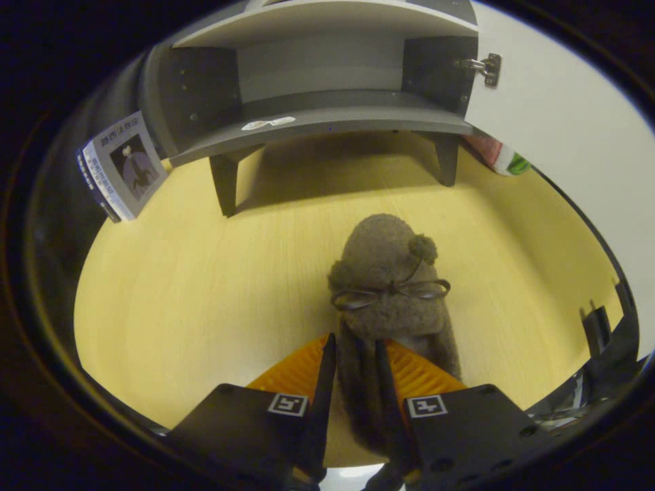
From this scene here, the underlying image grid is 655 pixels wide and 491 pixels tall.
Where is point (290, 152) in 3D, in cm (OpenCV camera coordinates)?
(-7.5, -19.9, 38.5)

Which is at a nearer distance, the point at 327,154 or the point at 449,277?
the point at 449,277

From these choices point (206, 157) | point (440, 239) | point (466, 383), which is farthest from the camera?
point (440, 239)

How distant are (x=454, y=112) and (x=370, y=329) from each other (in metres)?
0.34

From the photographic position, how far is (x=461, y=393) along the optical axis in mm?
56

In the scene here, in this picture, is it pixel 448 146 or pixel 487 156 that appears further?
pixel 487 156

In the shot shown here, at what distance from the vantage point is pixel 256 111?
10.24 inches

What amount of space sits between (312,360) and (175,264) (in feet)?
0.80

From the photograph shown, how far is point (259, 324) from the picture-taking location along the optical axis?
0.20m

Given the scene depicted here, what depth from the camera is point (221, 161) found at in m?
0.23

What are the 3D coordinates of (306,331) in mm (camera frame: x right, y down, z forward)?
(-22, 90, 190)

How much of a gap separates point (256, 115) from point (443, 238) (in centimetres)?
30.5

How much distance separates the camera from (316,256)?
9.47 inches

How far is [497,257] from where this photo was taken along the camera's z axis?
0.22 metres

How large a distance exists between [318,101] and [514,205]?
1.216 feet

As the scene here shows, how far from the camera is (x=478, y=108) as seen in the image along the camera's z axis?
0.16 metres

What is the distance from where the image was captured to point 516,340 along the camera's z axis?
15.3cm
